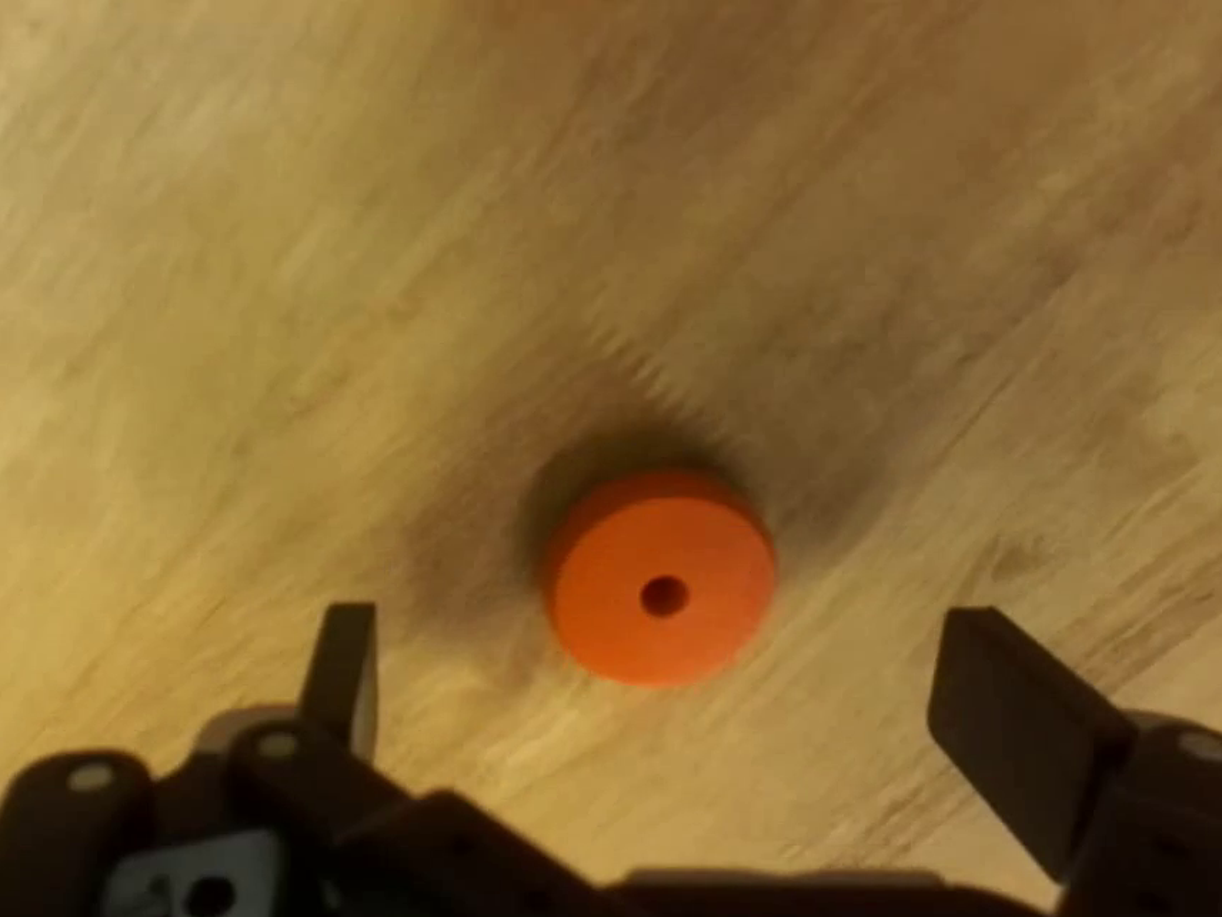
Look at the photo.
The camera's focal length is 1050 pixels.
To grasp the orange disc at pixel column 660, row 569, what opening width is needed? No need to be exact. Reply in plain English.
Answer:
To fit around the orange disc at pixel column 660, row 569, the fingers should spread 4 cm.
Estimate the camera's range to the orange disc at pixel column 660, row 569. No need to be exact. Reply in plain English.
Answer:
In camera coordinates, the orange disc at pixel column 660, row 569 has a depth of 16 cm.
